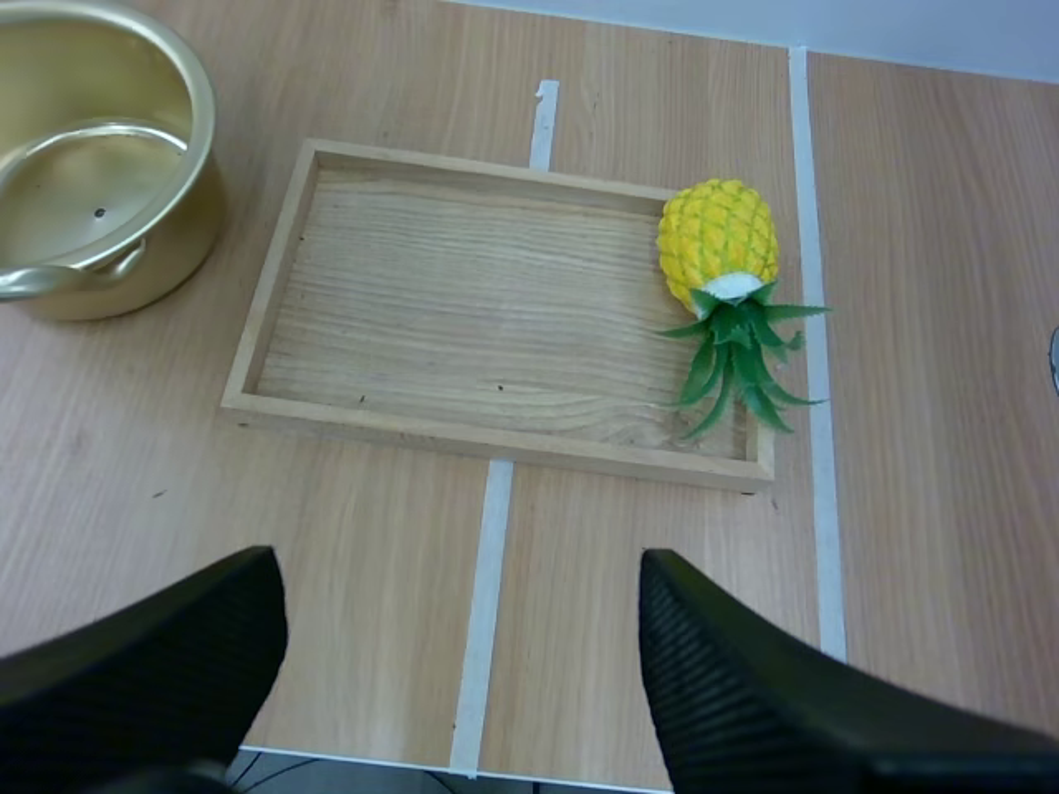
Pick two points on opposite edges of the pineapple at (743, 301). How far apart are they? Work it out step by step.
Actual size ≈ 11.2 cm
Opposite edges: (735, 181), (751, 410)
Size in pixels = sqrt((751 - 735)^2 + (410 - 181)^2) = 230 px
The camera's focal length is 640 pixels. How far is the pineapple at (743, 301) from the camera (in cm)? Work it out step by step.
Distance from the camera = focal length * actual size / size in pixels = 640 * 11.2 / 230 = 31.2 cm
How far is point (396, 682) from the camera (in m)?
0.283
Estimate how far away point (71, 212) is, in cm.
34.2
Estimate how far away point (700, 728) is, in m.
0.083
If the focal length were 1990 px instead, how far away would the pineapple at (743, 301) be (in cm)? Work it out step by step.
Distance from the camera = focal length * actual size / size in pixels = 1990 * 11.2 / 230 = 96.9 cm
